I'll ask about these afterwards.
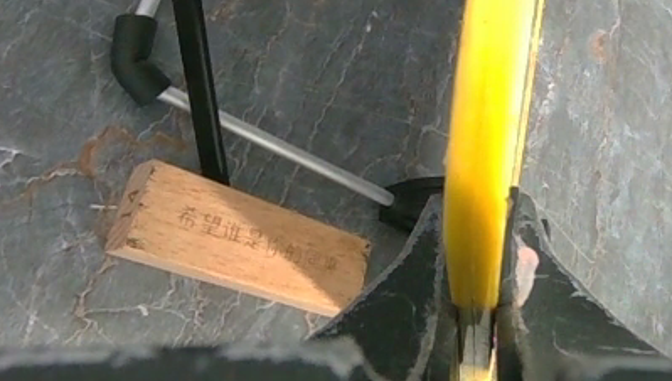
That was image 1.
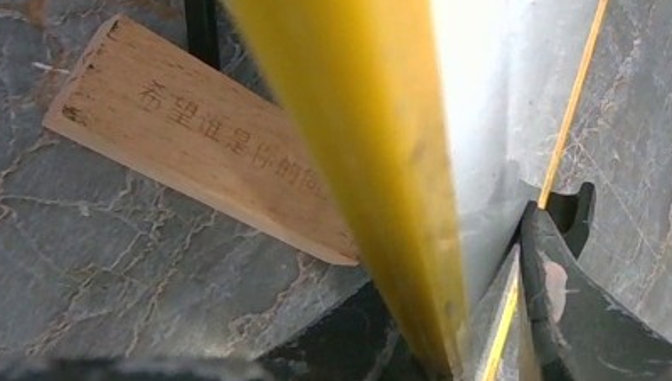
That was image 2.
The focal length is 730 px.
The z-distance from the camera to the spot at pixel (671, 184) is 27.9 cm.
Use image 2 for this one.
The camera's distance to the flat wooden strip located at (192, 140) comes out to 16.3 cm.
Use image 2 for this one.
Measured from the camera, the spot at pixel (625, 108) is 26.5 cm away.
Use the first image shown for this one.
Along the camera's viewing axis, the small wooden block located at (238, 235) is 21.8 cm out.
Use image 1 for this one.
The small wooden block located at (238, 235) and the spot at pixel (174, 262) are 1.9 cm apart.
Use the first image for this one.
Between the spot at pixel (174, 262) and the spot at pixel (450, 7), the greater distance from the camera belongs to the spot at pixel (450, 7).
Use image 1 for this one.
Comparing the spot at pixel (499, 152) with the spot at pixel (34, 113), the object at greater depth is the spot at pixel (34, 113).
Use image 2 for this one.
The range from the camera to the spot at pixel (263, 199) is 17.2 cm.
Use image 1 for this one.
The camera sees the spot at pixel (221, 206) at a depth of 21.6 cm.
